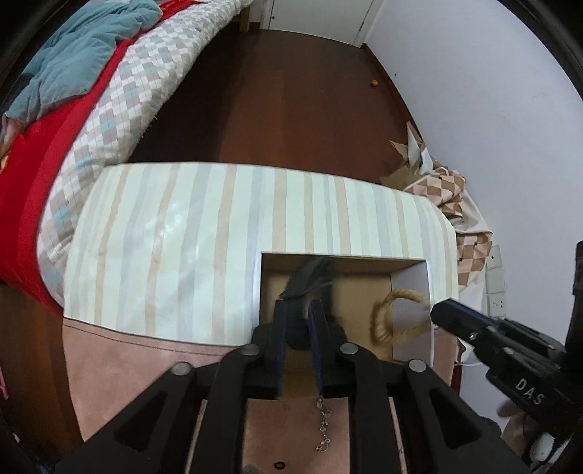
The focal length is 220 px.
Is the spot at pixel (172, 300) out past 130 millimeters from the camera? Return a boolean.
true
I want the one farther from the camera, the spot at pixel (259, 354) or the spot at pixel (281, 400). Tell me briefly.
The more distant is the spot at pixel (281, 400).
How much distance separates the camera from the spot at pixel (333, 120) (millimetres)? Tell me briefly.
About 968 millimeters.
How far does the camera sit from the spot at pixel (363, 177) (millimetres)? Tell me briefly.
That's 899 millimeters.
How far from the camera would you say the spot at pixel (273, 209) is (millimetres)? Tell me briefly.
Estimated at 268 millimeters.
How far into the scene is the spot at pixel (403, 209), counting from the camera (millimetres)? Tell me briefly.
Roughly 308 millimeters from the viewpoint.
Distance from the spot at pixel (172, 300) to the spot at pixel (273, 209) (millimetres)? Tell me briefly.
Roughly 160 millimeters.
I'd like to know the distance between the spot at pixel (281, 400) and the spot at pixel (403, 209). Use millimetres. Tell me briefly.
Somewhere around 309 millimeters.
